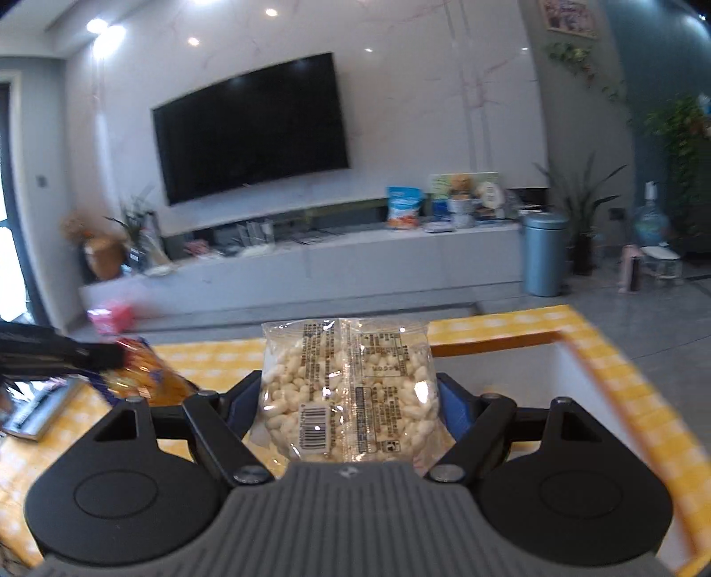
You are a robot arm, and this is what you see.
The camera sees the point at (291,25) at a depth of 140 centimeters.
Going straight from the point at (291,25) to the point at (458,414) covers 210 centimeters.
The distance of the point at (492,357) from the point at (483,431) is about 29 centimeters.
Seen from the camera, the point at (599,227) lies at a depth of 168 centimeters.
The actual distance between the point at (599,227) and the point at (126,124) is close to 324 centimeters.
